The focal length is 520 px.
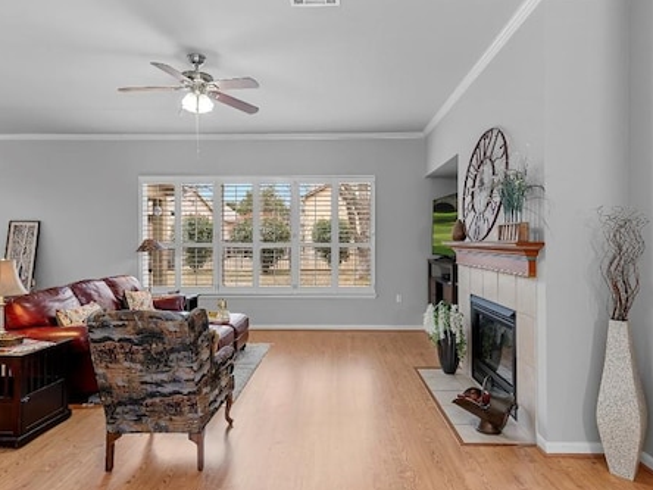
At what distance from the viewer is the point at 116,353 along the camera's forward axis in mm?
2918

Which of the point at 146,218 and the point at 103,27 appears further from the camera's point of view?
the point at 146,218

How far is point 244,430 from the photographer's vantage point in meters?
3.71

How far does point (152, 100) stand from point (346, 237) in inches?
132

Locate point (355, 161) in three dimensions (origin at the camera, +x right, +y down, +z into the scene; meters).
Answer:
(0.43, -1.26, 7.77)

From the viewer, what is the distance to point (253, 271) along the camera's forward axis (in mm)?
7861

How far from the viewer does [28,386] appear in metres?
3.60

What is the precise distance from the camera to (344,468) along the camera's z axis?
10.1 ft

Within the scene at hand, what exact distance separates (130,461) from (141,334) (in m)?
0.92

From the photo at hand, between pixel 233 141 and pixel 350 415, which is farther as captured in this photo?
pixel 233 141

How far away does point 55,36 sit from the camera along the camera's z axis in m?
4.10

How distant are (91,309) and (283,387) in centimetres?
199

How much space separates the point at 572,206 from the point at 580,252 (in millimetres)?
290

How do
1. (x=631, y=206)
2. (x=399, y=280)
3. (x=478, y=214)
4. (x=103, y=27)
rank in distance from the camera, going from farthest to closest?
(x=399, y=280) > (x=478, y=214) > (x=103, y=27) > (x=631, y=206)

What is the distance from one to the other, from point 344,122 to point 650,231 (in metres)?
4.63

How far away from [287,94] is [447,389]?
11.5 feet

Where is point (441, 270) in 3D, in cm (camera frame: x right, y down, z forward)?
(151, 33, 674)

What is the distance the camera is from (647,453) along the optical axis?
3.07 m

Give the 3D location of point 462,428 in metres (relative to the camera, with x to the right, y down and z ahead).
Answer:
(0.97, 1.31, 3.67)

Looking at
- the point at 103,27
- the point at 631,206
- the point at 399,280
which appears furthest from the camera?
the point at 399,280

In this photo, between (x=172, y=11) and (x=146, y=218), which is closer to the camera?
(x=172, y=11)

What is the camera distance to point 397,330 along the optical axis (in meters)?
7.66

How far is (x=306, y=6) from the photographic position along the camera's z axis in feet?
11.7
